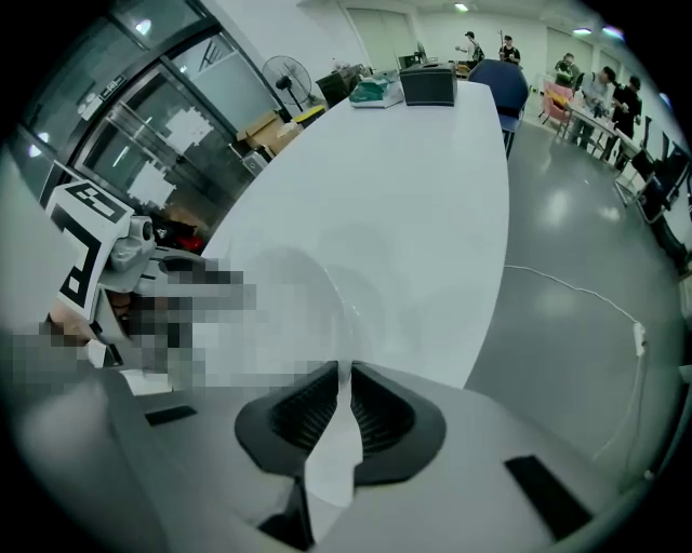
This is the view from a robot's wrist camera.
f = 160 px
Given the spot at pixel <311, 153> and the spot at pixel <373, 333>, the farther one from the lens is the spot at pixel <311, 153>.
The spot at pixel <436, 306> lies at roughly 13 centimetres from the camera.
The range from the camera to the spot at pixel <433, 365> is 11 centimetres.
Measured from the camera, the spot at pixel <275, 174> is 36 centimetres away.
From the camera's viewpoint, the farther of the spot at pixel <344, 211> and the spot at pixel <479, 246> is the spot at pixel <344, 211>.
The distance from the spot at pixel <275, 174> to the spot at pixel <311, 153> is 11 centimetres.
